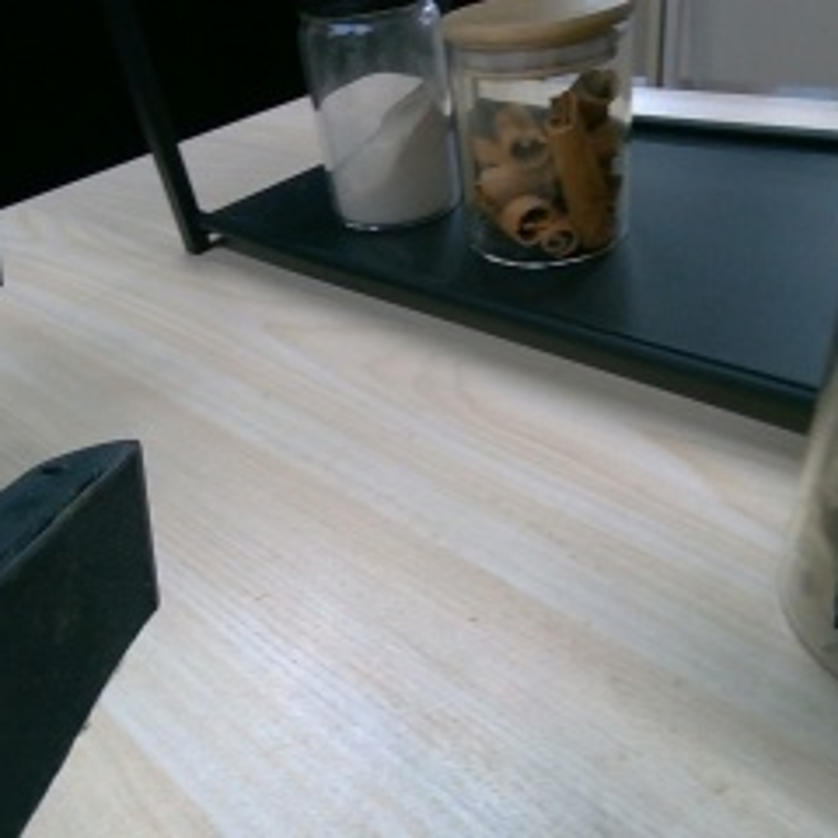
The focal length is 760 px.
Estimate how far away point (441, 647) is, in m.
0.163
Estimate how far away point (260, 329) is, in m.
0.289
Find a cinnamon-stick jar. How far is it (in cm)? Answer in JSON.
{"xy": [539, 50], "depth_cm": 23.1}
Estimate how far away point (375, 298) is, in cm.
29.9
